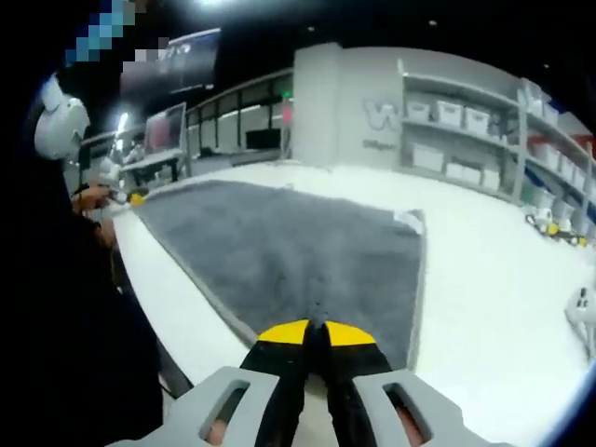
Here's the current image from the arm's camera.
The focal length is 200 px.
(1) Estimate depth: the small white tag at (407, 220).
Solution: 29.8 cm.
(2) Estimate depth: the towel at (289, 247).
Solution: 23.6 cm.
(3) Estimate depth: the point at (295, 284).
Solution: 17.6 cm.
(4) Estimate depth: the point at (172, 232).
Solution: 27.2 cm.
(5) Estimate depth: the point at (381, 328).
Solution: 13.1 cm.
(6) Estimate depth: the point at (279, 125).
Solution: 364.9 cm.
(7) Between the point at (177, 160) and the point at (289, 155), which is further from where the shot was taken?
Solution: The point at (289, 155).
(8) distance camera the point at (237, 84)
Solution: 345.5 cm.
